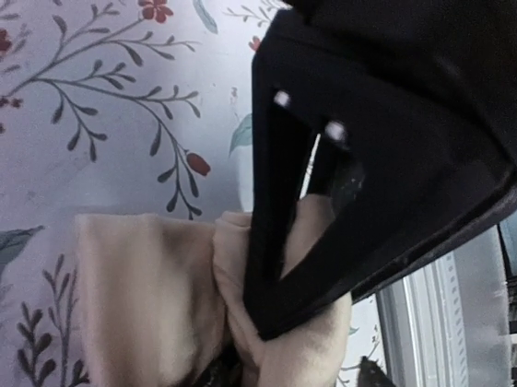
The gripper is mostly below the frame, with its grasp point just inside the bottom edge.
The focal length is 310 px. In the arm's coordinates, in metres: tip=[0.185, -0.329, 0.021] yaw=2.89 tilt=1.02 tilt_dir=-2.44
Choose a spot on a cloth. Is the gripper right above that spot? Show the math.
Cloth: pixel (160, 287)
Spot straight below the gripper: (293, 375)
Error right in the image ≈ -0.040 m
Error up in the image ≈ 0.027 m
Image right, in the arm's axes = (cos(yaw), sin(yaw)) = (cos(2.89), sin(2.89)) = (-0.969, 0.249)
Image up, in the arm's axes = (-sin(yaw), cos(yaw)) = (-0.249, -0.969)
Move = error right × image right + error up × image up = -0.040 × (-0.969, 0.249) + 0.027 × (-0.249, -0.969) = (0.032, -0.036) m
New position = tip + move = (0.185, -0.329) + (0.032, -0.036) = (0.217, -0.365) m
Distance to move = √(0.032² + (-0.036)²) = 0.048 m
Lined up (within 0.02 m)? 0.048 ≥ 0.02, so no
